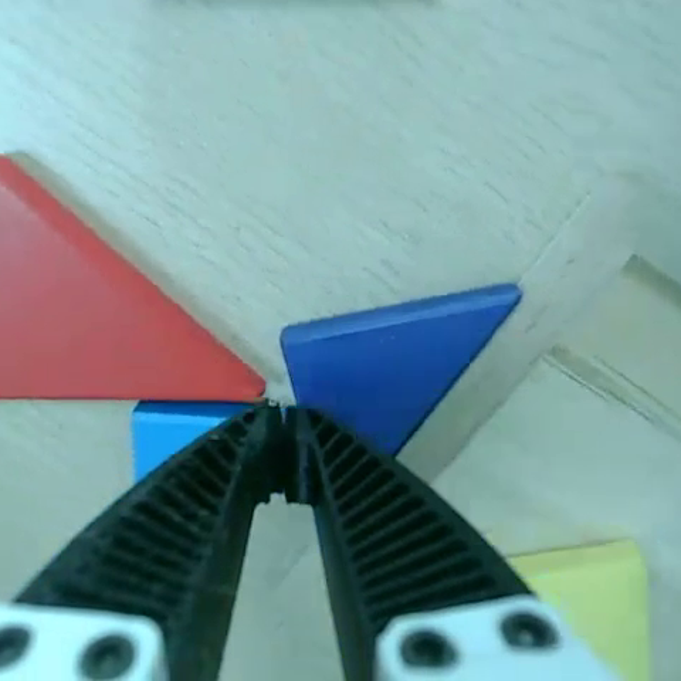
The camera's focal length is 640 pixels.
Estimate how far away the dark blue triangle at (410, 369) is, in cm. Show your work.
Actual size ≈ 2.7 cm
Edges: (398, 304), (421, 423)
Size in the image = √((421 - 398)² + (423 - 304)²) = 121 px
Distance from the camera = focal length · actual size / size in the image = 640 · 2.7 / 121 = 14.3 cm
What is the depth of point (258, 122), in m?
0.125
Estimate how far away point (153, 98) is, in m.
0.125
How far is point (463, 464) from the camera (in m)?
0.148
